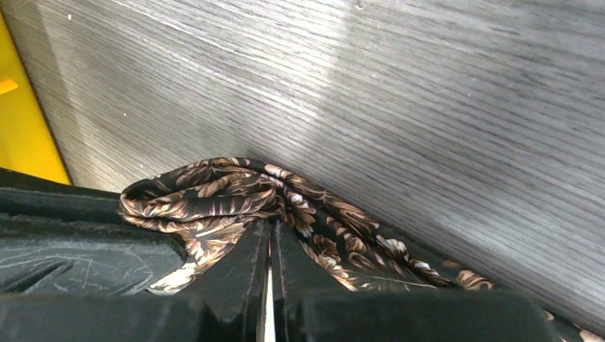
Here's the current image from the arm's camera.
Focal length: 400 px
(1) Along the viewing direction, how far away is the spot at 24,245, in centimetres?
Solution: around 10.9 cm
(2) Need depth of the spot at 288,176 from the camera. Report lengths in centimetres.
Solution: around 13.5 cm
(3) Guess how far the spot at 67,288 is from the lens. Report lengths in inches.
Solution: around 4.9 in
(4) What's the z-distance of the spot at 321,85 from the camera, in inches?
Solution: around 4.4 in
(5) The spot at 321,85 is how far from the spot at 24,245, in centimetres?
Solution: around 9.7 cm
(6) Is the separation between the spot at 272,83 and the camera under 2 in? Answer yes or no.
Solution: no
